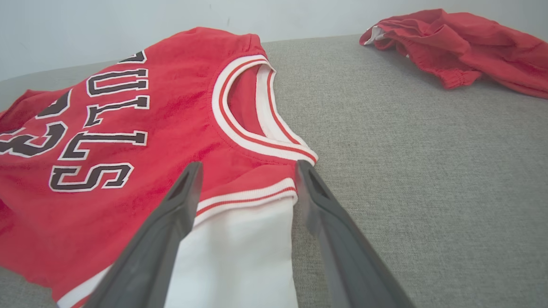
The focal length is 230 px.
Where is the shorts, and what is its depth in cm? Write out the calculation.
Position in the image: (464, 49)
Endpoints: (456, 87), (467, 13)
Size in the image = √((467 − 456)² + (87 − 13)²) = 75 px
Actual size ≈ 7.0 cm
Depth = focal length × actual size / size in the image = 230 × 7.0 / 75 = 21.5 cm
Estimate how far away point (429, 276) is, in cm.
12.7
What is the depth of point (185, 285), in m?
0.13
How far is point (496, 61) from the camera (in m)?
0.21
